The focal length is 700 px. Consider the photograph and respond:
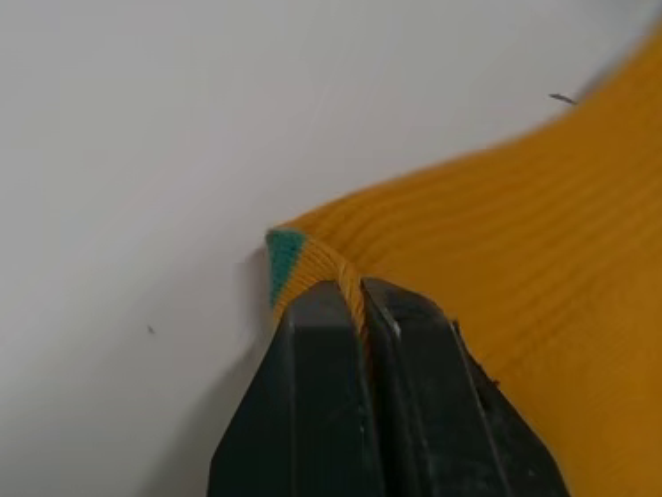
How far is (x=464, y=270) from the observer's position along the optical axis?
0.395 feet

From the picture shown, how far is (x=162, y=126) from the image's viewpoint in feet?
0.462

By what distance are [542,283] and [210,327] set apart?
57 mm

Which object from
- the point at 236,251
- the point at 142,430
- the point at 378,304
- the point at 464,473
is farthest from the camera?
the point at 236,251

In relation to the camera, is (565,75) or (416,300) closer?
(416,300)

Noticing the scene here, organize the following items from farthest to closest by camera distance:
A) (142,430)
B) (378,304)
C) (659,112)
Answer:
(659,112), (142,430), (378,304)

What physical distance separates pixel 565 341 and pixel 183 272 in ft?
0.214

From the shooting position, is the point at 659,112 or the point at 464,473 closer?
the point at 464,473

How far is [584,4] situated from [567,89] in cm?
5.2

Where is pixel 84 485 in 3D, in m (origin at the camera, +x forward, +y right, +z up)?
(0.097, -0.035, -0.033)

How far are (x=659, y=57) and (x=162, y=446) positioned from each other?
13.9cm

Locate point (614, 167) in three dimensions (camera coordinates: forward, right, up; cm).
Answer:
(14.5, 5.7, 1.6)

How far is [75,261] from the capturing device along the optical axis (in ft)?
0.385

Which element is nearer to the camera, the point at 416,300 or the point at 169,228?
the point at 416,300

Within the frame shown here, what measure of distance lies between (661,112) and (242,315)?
103 millimetres

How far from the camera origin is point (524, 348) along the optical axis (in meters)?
0.117

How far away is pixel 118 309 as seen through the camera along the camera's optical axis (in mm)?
114

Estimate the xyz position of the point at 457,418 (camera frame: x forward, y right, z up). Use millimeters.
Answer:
(66, 12, -16)

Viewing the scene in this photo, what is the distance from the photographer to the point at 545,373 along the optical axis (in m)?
0.115

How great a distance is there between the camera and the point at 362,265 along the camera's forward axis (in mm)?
116

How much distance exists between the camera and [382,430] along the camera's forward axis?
7.0 cm

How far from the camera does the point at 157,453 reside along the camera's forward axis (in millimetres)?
102

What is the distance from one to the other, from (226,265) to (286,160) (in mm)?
29
